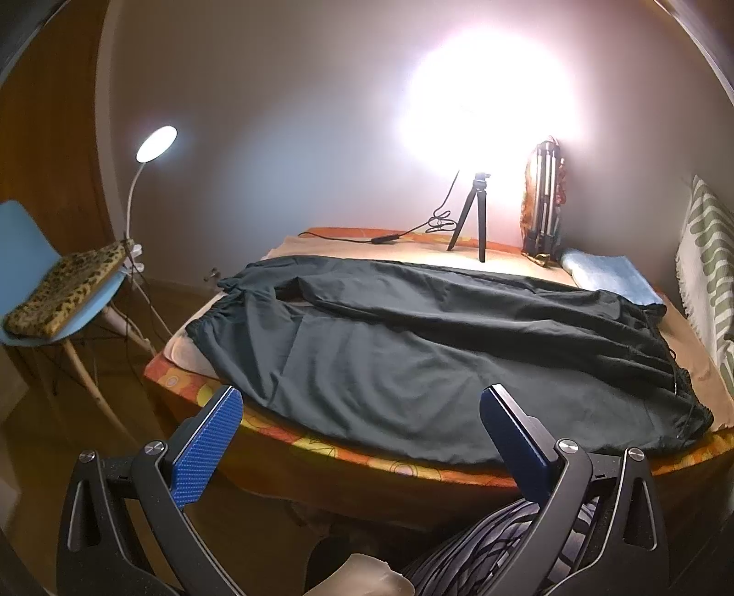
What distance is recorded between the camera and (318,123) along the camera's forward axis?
2.173 ft

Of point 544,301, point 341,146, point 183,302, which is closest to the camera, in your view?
point 544,301

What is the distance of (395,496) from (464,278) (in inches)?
15.60

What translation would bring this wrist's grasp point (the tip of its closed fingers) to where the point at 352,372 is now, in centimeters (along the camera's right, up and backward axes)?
(-1.3, -4.5, -20.6)

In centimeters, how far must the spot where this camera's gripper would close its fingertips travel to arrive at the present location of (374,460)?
17.2

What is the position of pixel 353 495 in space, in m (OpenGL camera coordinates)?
(-0.013, -0.239, -0.299)

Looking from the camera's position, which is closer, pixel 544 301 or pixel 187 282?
pixel 544 301

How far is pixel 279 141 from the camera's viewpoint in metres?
0.71

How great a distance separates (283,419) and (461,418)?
0.637 feet

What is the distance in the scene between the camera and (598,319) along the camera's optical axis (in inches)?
13.65

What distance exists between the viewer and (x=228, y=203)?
0.87 meters

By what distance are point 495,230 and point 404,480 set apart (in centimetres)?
67.0

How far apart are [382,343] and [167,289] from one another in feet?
4.28

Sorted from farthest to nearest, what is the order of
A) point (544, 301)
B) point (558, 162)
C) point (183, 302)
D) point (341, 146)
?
1. point (183, 302)
2. point (341, 146)
3. point (558, 162)
4. point (544, 301)

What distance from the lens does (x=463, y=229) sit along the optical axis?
2.383ft

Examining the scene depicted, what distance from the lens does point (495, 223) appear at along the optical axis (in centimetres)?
68.1

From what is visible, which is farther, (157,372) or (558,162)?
(558,162)

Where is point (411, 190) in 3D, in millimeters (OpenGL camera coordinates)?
(129, 316, -712)

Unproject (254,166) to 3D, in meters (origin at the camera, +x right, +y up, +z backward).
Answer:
(-0.349, 0.451, -0.775)

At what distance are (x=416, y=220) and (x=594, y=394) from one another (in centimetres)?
62.3

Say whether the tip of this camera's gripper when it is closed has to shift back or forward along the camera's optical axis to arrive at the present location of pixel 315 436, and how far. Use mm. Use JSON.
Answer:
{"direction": "forward", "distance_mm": 143}

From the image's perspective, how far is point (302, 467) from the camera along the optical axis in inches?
11.50

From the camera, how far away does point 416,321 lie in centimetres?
39.6

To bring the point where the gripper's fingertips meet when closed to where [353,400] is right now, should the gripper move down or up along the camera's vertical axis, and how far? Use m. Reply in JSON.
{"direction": "down", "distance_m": 0.070}

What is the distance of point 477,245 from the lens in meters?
0.68

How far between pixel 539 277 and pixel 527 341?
0.902 feet

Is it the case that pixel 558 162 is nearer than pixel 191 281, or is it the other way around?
pixel 558 162
